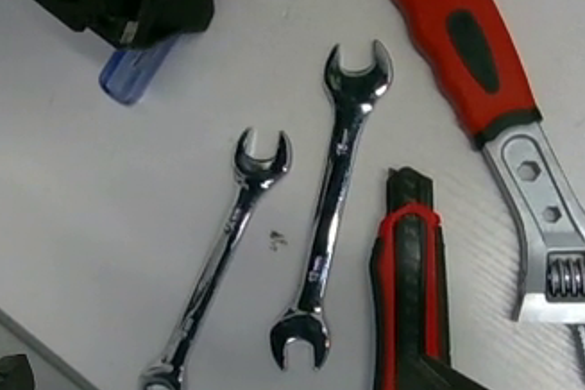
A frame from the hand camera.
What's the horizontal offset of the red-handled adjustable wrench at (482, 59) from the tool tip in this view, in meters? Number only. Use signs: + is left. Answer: -0.115
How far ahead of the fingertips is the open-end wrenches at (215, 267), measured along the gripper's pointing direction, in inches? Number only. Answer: 5.7
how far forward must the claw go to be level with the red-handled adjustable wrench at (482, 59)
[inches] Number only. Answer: 7.1
